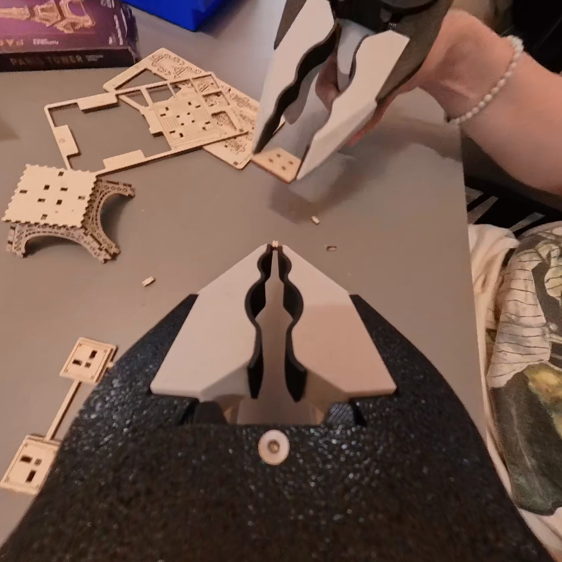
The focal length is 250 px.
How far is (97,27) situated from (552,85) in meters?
0.440

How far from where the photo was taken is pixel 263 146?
0.589ft

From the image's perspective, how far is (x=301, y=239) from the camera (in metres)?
0.229

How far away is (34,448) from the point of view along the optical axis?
14.6 cm

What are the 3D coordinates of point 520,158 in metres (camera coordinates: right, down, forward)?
(0.252, -0.130, 0.268)

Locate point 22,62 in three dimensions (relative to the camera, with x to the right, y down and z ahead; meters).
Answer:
(-0.247, -0.210, 0.229)

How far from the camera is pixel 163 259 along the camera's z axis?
201mm

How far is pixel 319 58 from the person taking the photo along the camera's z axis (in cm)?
17.3

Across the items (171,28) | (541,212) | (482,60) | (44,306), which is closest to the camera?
(44,306)

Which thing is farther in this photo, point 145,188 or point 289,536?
point 145,188

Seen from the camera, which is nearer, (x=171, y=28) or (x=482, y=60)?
(x=482, y=60)

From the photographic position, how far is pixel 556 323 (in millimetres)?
224

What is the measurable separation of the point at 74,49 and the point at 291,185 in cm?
24.8

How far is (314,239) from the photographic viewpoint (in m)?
0.232

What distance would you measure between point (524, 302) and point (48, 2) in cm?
56.0

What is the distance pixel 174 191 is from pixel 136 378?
0.649 ft

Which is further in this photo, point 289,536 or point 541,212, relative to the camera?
point 541,212

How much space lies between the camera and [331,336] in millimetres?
81

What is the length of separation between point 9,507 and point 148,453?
7.07 inches

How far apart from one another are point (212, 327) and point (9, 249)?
0.654ft

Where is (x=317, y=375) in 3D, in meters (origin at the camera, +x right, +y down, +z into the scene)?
(0.010, 0.025, 0.069)

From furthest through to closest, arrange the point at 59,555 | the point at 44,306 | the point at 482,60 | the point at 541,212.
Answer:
the point at 541,212 → the point at 482,60 → the point at 44,306 → the point at 59,555

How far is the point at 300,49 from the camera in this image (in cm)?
16.1
